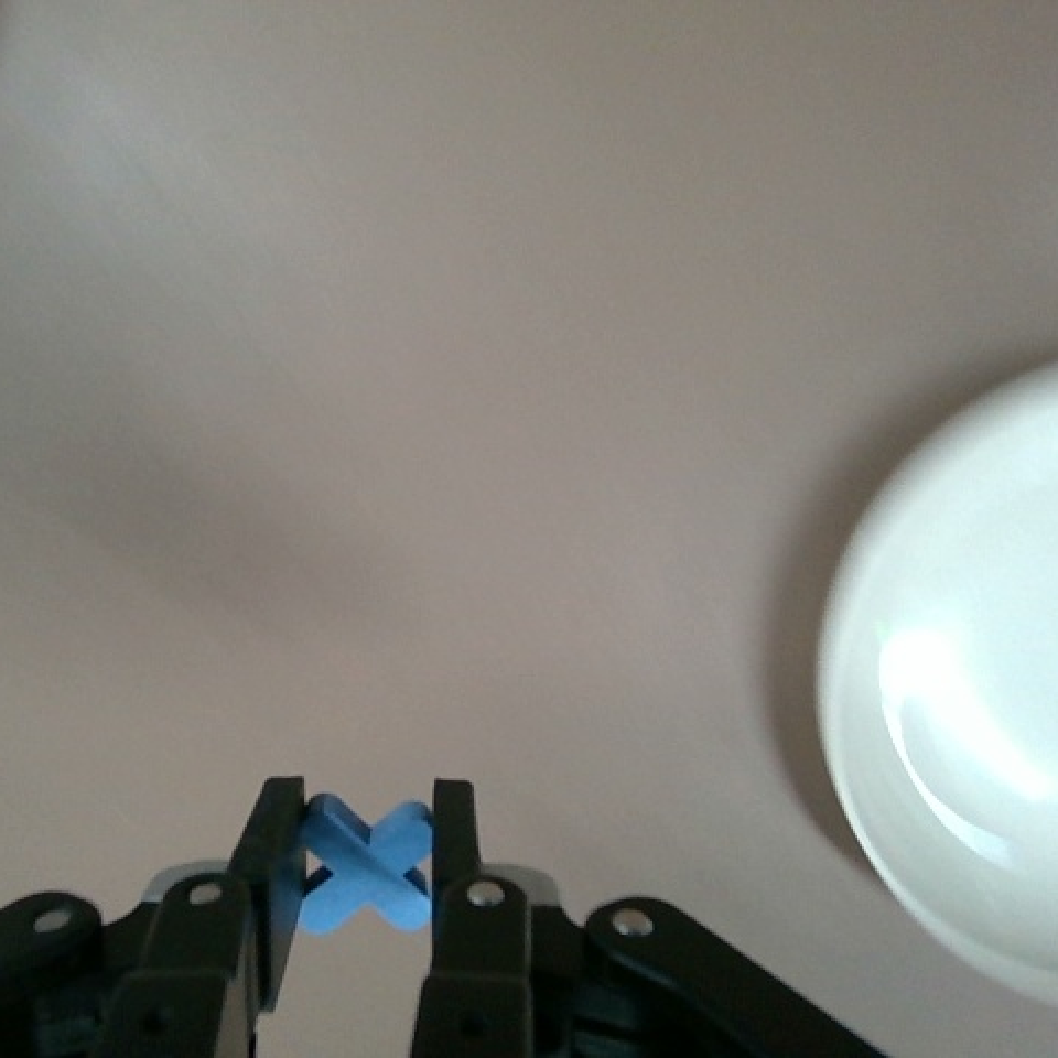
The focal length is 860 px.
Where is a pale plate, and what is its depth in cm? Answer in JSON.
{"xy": [1008, 728], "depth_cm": 28.0}
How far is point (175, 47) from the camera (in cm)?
28.4
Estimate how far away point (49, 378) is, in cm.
29.4
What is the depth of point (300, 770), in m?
0.300
